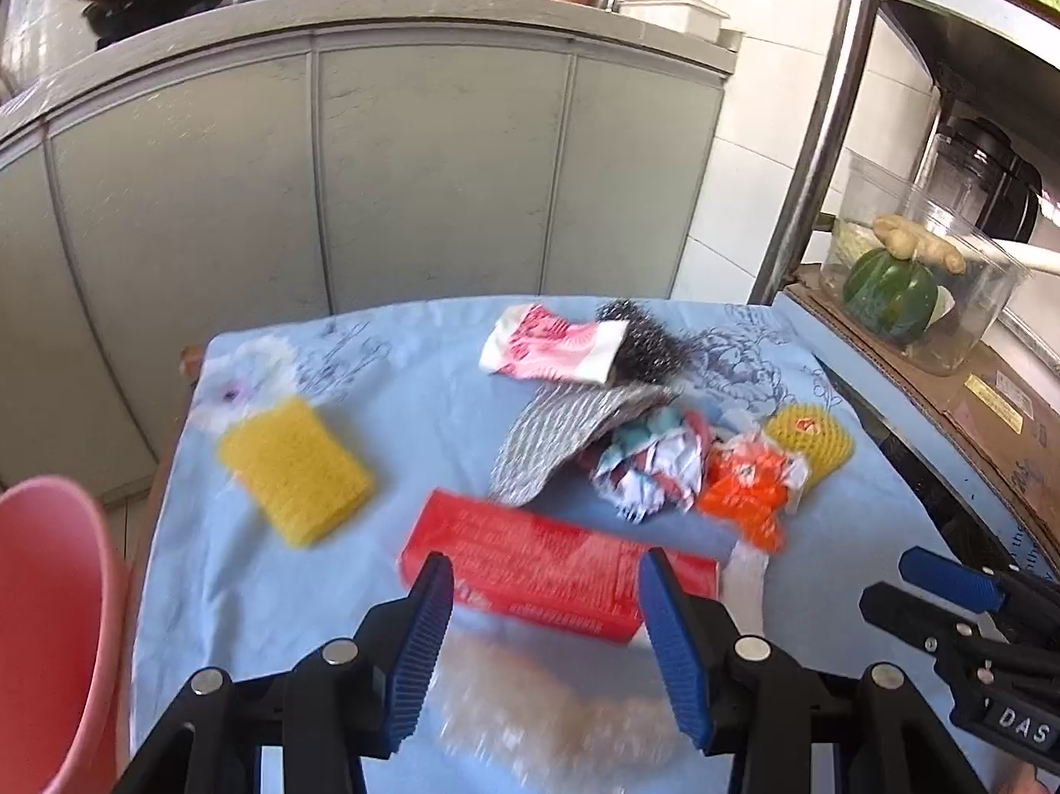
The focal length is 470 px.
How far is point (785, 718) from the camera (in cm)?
5.8
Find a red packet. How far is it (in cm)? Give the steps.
Pixel: (520, 564)
Edges: (514, 616), (539, 516)
Apparent size = √((539 - 514)² + (616 - 516)²) = 103 px
Real size ≈ 4.5 cm
Depth = focal length × real size / apparent size = 470 × 4.5 / 103 = 20.5 cm
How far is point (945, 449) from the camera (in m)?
0.311
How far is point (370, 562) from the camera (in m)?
0.206
